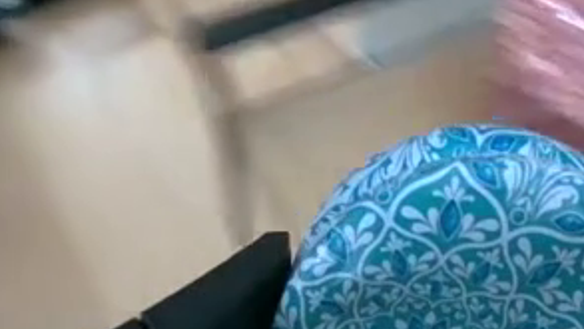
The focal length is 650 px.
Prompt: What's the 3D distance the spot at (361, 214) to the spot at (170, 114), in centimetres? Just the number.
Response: 29.1

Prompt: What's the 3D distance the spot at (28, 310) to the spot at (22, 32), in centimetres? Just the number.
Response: 17.0

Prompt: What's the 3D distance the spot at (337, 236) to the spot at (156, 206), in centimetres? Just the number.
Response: 25.7

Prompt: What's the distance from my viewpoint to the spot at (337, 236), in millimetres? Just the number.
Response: 87

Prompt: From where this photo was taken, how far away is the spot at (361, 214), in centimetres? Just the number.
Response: 8.6

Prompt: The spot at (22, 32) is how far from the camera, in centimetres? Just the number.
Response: 40.2

